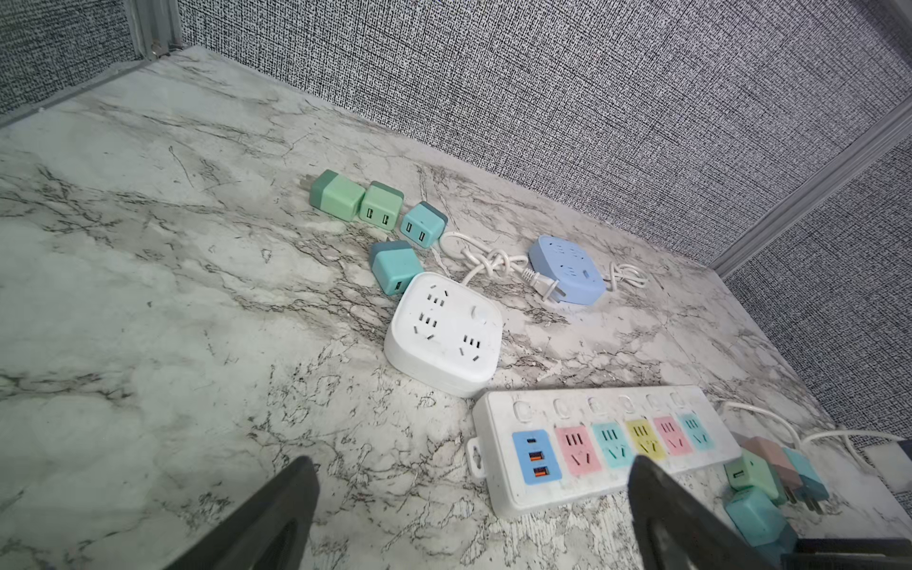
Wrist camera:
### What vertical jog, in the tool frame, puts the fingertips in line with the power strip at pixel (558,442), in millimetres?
down 121

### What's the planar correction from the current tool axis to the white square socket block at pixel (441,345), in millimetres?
left 19, down 64

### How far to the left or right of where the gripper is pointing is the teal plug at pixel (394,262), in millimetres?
left 68

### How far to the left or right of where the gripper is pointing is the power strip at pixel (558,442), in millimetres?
right 71

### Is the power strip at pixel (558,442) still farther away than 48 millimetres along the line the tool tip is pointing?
Yes.

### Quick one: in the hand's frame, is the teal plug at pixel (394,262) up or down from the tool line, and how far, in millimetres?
down 26

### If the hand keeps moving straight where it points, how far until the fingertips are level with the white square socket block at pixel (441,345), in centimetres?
14.7

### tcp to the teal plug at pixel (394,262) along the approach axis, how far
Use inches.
8.6

